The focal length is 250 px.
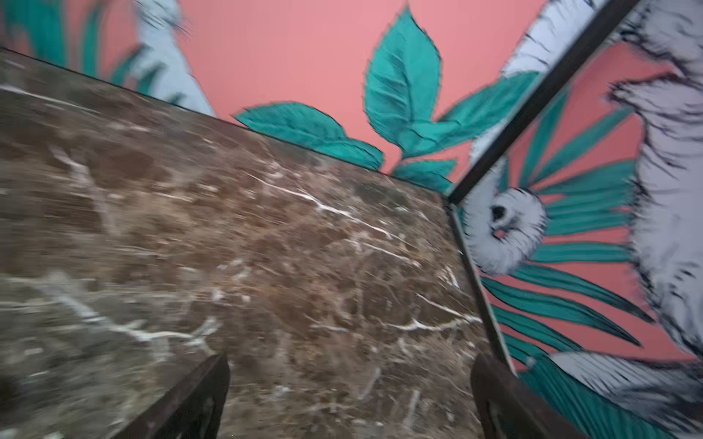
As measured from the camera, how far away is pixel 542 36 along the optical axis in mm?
417

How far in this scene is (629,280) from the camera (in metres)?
0.309

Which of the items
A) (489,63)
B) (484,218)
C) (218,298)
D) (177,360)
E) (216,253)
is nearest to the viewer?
(177,360)

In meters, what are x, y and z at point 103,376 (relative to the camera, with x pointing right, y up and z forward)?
(-0.213, -0.121, 0.213)

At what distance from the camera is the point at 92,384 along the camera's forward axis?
207 millimetres

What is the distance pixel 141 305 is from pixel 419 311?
0.340 m

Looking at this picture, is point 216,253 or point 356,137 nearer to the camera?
point 216,253

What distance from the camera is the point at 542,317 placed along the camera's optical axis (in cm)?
39.5

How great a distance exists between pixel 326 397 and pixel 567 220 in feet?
1.419

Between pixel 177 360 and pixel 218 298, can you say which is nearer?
pixel 177 360

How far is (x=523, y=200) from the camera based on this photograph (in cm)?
47.2

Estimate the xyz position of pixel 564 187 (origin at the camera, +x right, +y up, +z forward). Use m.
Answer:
(0.356, 0.062, 0.407)

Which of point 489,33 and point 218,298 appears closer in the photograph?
point 218,298

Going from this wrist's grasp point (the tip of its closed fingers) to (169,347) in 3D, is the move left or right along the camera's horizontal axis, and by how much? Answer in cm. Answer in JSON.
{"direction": "left", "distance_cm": 17.4}

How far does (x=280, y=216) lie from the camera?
38.7cm

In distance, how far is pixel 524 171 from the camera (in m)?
0.482

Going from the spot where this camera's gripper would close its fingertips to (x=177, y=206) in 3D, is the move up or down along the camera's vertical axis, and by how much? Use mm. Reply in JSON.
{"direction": "up", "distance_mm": 77}

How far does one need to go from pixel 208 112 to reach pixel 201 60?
9.0 centimetres

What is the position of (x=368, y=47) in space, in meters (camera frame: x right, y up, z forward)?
(0.036, 0.294, 0.431)

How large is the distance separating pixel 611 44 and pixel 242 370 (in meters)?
0.667

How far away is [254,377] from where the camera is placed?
25.0cm

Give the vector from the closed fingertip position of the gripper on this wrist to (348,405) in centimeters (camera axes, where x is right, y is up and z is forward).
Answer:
(0.0, -12.7, 16.9)

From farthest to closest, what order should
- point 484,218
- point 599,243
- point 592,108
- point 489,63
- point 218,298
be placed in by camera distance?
1. point 484,218
2. point 489,63
3. point 592,108
4. point 599,243
5. point 218,298

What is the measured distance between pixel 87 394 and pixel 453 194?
68.6cm

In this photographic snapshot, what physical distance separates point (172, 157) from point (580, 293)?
0.638 m

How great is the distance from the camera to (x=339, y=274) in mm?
359

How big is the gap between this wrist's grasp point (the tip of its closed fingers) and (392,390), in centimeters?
23.7
